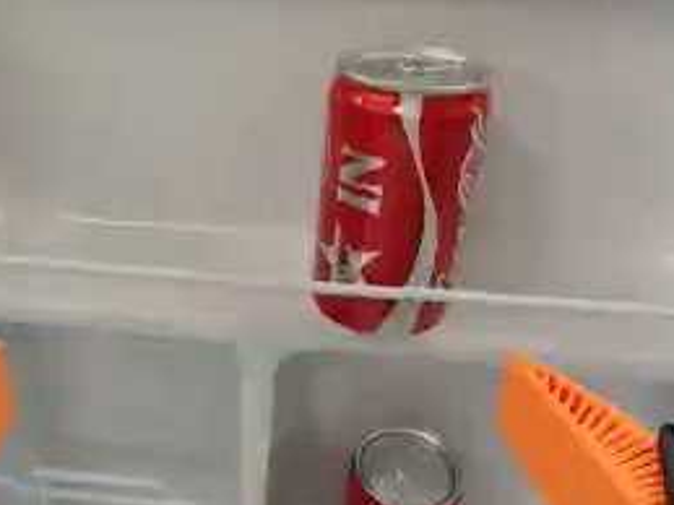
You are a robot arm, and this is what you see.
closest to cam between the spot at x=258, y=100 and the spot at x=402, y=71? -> The spot at x=402, y=71
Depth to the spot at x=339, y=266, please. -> 23.9 centimeters
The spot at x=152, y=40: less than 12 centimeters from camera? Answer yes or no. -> No
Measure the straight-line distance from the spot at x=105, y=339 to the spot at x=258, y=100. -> 12.1 centimeters
